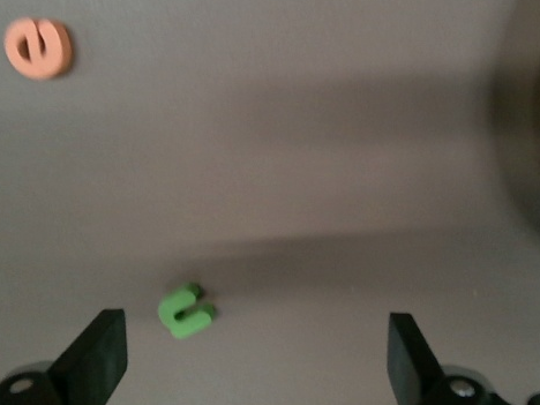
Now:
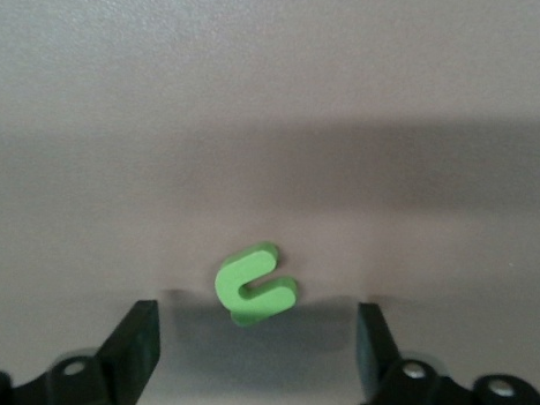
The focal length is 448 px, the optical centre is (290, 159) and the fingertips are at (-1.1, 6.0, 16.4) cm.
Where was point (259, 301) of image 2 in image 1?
[188, 322]
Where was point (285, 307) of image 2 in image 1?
[205, 325]
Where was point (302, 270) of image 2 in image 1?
[216, 299]
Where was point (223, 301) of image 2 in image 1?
[164, 323]
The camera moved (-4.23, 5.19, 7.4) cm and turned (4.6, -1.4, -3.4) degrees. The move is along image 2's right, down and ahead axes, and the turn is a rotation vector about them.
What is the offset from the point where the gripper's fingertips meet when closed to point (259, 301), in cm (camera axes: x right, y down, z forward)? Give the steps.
Match in image 1: (188, 322)
Lens distortion: small
Without the rotation = (188, 322) rotated by (-4.6, 1.4, 3.4) degrees = (186, 357)
Shift in x = 186 − 259 = -73 px
Pixels from centre = 186 − 290 = -104 px
Depth = (focal length × move right − pixels from centre × move ahead) ÷ shift = (448 × (-4.23) − (-104) × 7.4) ÷ (-73) = (-1895.04 − (-769.6)) ÷ (-73) = -1125.44 ÷ (-73) = 15.4 cm
Right of the camera = (x − centre x) × depth ÷ focal length = (259 − 290) × 15.4 ÷ 448 = -1.1 cm
Down from the camera = (y − centre y) × depth ÷ focal length = (301 − 159) × 15.4 ÷ 448 = 4.9 cm
From the fingertips = (right, down, depth) − fingertips = (-1.1, 4.9, 15.4) − (-1.1, 6.0, 16.4) = (0.0, -1.1, -1.0) cm
Would closing now pinch that exact spot? maybe
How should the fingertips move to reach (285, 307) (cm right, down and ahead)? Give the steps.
Match in image 1: (205, 325)
Lens distortion: small
Without the rotation = (205, 325) rotated by (-4.6, 1.4, 3.4) degrees = (203, 361)
Shift in x = 203 − 285 = -82 px
Pixels from centre = 203 − 290 = -87 px
Depth = (focal length × move right − pixels from centre × move ahead) ÷ shift = (448 × (-4.23) − (-87) × 7.4) ÷ (-82) = (-1895.04 − (-643.8)) ÷ (-82) = -1251.24 ÷ (-82) = 15.3 cm
Right of the camera = (x − centre x) × depth ÷ focal length = (285 − 290) × 15.3 ÷ 448 = -0.2 cm
Down from the camera = (y − centre y) × depth ÷ focal length = (307 − 159) × 15.3 ÷ 448 = 5.1 cm
From the fingertips = (right, down, depth) − fingertips = (-0.2, 5.1, 15.3) − (-1.1, 6.0, 16.4) = (0.9, -0.9, -1.1) cm
Would closing now pinch that exact spot? yes
